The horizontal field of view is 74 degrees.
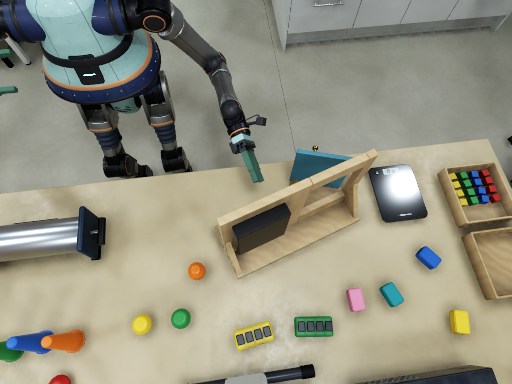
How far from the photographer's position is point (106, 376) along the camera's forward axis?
1011 mm

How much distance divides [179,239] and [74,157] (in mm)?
1368

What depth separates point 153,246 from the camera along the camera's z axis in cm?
116.8

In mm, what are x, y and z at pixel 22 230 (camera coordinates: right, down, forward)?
(-723, 119, 1050)

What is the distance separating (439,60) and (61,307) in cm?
281.2

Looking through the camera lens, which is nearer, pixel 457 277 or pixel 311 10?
pixel 457 277

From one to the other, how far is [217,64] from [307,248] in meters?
0.717

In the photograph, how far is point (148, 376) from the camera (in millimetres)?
1013

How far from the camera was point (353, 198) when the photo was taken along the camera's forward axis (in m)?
1.139

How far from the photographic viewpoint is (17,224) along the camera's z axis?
1.076 meters

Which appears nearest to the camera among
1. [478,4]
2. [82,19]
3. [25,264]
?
[82,19]

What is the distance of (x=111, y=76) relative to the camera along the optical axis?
1.077 meters

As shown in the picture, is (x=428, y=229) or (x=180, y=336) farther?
(x=428, y=229)

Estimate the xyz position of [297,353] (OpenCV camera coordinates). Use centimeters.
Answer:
(12.8, 49.8, 104.6)

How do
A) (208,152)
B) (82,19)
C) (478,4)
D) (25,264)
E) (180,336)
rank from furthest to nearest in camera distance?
(478,4)
(208,152)
(25,264)
(180,336)
(82,19)

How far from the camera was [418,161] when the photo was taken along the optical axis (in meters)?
1.322

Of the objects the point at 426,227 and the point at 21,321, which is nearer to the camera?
the point at 21,321

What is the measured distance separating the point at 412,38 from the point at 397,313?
2315 mm

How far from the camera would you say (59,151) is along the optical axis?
2164mm

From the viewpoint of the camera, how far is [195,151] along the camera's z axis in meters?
2.185

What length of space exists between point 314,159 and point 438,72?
203.2 cm

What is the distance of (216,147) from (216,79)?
107.0 centimetres

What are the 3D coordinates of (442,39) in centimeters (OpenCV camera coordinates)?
(144.1, -117.8, 262.0)
